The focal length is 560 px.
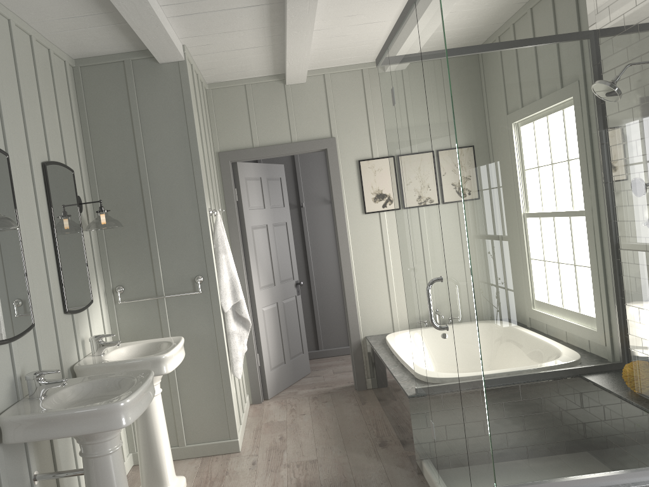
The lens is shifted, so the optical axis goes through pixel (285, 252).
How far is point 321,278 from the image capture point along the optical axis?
6157mm

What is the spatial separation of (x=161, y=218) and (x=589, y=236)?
2655 mm

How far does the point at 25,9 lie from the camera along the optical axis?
2.88m

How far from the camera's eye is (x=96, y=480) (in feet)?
7.99

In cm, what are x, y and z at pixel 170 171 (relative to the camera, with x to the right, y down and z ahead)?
(-77, -54, 378)

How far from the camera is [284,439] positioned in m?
3.99

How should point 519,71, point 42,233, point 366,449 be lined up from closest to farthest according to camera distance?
point 519,71, point 42,233, point 366,449

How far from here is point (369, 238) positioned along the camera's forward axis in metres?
4.82

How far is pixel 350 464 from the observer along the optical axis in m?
3.45

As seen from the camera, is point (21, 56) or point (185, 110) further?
point (185, 110)

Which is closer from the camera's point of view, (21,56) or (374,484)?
(21,56)

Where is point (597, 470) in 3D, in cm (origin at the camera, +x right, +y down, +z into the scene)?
(111, 77, 199)

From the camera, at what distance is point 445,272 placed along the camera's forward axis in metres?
2.28

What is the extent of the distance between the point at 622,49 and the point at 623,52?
0.04 feet

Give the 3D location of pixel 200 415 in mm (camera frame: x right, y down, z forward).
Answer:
(-585, 1126, 3863)

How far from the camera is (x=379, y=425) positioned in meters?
4.03

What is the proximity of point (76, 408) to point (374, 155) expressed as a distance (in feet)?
10.9

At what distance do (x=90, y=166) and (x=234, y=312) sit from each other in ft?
4.62

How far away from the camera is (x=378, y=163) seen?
15.7ft

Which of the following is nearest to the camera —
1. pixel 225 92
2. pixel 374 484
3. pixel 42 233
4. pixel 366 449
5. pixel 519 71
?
pixel 519 71

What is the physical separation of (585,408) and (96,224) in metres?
2.75

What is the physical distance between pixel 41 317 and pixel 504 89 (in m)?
2.34

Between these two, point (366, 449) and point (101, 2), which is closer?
point (101, 2)
